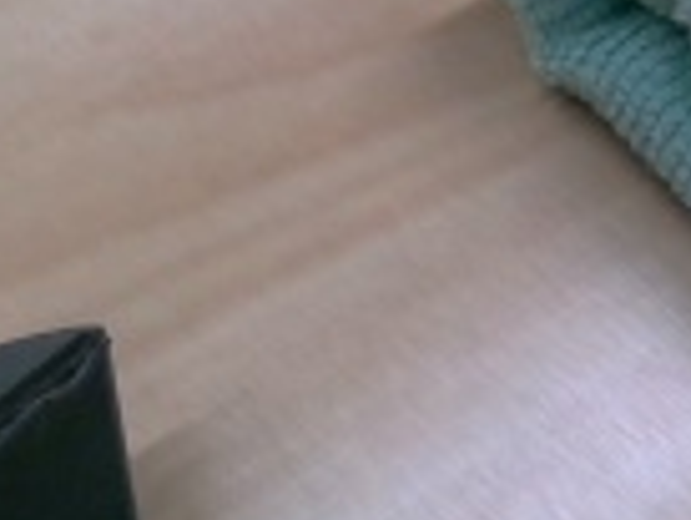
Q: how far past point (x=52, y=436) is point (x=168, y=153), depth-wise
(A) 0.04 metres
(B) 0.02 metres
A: A
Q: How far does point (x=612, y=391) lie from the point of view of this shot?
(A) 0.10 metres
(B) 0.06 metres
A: A
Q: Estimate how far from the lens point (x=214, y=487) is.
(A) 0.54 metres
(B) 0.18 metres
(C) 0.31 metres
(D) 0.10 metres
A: D
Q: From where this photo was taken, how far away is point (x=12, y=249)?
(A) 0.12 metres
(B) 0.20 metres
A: A
